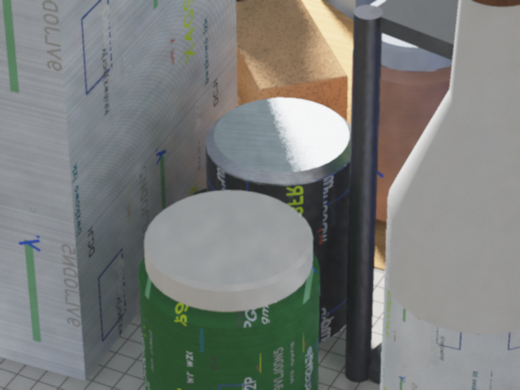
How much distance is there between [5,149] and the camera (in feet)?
3.05

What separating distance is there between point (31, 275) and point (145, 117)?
3.79 inches

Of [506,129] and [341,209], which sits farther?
[341,209]

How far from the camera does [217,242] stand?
89.6 centimetres

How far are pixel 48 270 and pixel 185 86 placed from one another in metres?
0.13

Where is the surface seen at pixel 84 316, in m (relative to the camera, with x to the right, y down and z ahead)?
(-0.085, 0.059, 0.973)

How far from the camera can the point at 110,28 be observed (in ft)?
3.04

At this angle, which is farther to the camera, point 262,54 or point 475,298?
point 262,54

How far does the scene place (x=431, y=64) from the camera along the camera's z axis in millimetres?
1035

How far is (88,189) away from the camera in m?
0.94

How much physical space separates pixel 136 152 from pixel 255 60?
0.20 m

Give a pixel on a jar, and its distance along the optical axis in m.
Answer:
(229,296), 0.872 m

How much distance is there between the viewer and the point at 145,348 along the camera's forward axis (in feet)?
3.02

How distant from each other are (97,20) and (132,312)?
18.4cm

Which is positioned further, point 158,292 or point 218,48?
point 218,48

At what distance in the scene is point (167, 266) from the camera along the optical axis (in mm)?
882

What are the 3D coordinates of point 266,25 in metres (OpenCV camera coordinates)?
(0.004, -0.102, 1.208)

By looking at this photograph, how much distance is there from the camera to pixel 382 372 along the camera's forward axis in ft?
2.76
